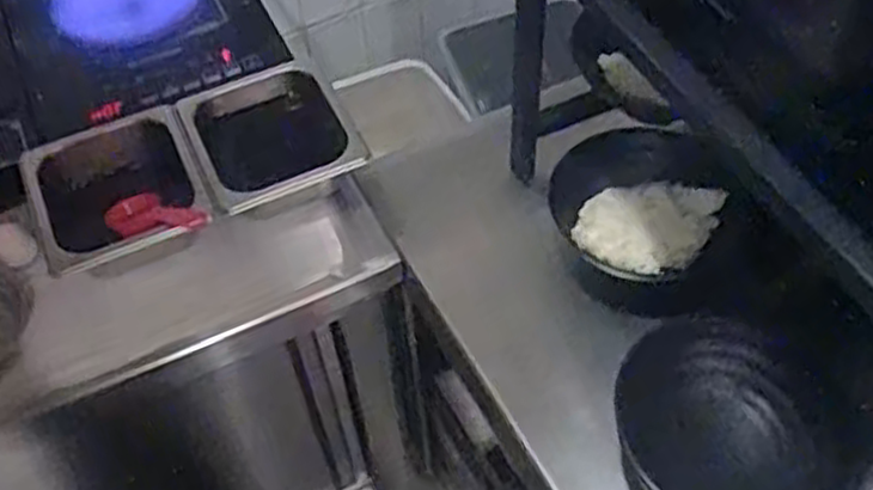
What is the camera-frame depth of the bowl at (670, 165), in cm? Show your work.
Opposite edges: (551, 215), (762, 215)
Actual size across the view ≈ 20.6 cm
Size in the image = 762 - 551 = 211 px
Focal length ≈ 880 px
Distance from the camera = focal length · actual size / size in the image = 880 · 20.6 / 211 = 85.9 cm
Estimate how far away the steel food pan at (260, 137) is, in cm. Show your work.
Opposite edges: (200, 166), (347, 111)
Actual size across the view ≈ 16.8 cm
Size in the image = √((347 - 200)² + (166 - 111)²) = 157 px
Distance from the camera = focal length · actual size / size in the image = 880 · 16.8 / 157 = 94.2 cm
